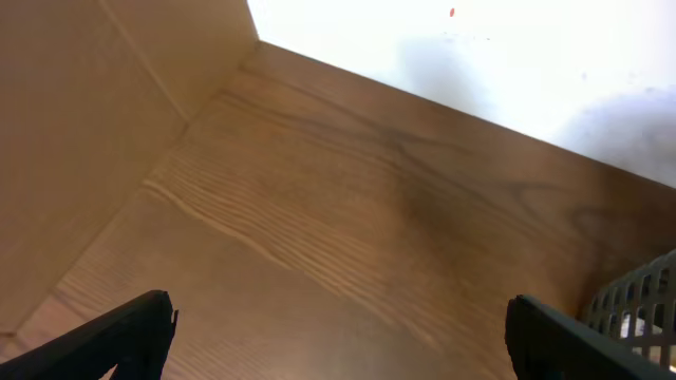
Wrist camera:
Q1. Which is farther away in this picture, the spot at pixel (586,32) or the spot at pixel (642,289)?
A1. spot at pixel (586,32)

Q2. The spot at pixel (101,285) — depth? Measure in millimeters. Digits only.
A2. 482

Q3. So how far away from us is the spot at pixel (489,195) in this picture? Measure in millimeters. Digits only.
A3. 507

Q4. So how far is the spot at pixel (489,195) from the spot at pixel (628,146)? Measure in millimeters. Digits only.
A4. 197

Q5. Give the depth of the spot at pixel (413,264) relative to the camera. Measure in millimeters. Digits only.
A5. 471

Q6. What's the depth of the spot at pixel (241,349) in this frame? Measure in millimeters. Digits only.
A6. 436

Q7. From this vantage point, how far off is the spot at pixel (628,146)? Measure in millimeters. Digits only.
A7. 473

